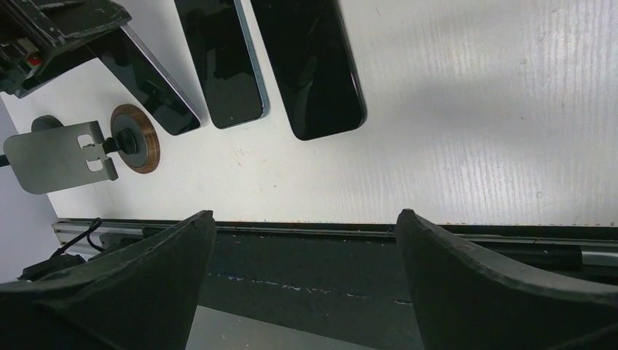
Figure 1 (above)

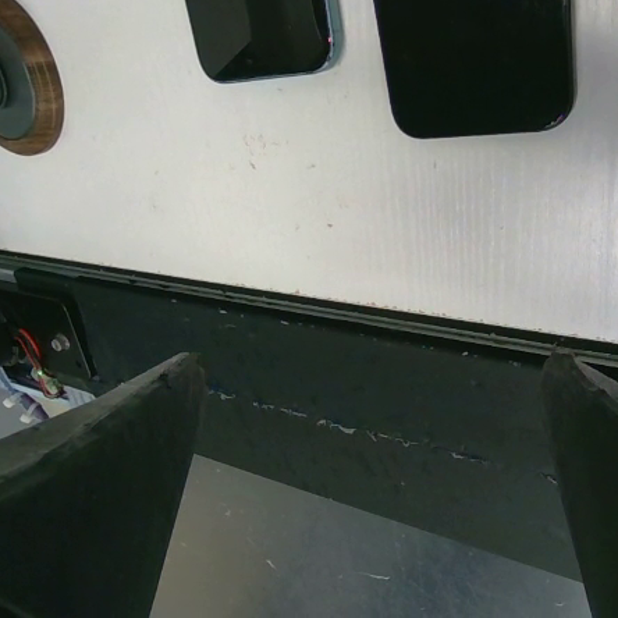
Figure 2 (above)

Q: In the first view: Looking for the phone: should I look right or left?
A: left
